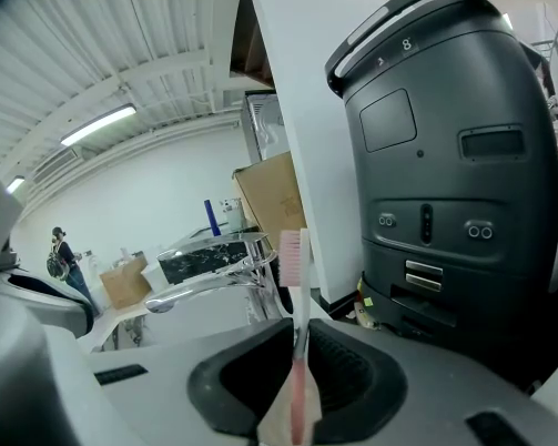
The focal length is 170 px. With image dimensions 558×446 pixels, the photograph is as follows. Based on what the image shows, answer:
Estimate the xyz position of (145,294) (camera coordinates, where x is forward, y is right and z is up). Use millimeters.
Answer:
(2488, -2440, -1224)

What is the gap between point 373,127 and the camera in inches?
14.45

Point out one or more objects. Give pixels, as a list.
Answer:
- toothbrush [294, 270]

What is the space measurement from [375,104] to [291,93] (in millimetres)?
388

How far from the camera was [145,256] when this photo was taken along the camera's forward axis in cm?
279.7

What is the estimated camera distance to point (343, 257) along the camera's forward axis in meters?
0.71

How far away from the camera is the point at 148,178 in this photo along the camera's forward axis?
9.384ft

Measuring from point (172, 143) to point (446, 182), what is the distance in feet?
12.81

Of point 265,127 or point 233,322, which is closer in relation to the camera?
point 233,322

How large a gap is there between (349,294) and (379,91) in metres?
0.82

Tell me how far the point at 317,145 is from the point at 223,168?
299.3cm

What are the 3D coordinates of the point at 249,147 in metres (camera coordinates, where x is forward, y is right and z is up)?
(1.770, -0.334, 0.829)

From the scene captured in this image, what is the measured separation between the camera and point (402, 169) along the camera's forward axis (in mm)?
323

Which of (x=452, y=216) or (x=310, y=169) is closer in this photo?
(x=452, y=216)

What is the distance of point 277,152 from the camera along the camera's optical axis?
1479 mm

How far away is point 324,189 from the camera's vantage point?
2.170 ft

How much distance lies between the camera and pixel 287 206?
30.76 inches

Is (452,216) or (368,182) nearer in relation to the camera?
(452,216)
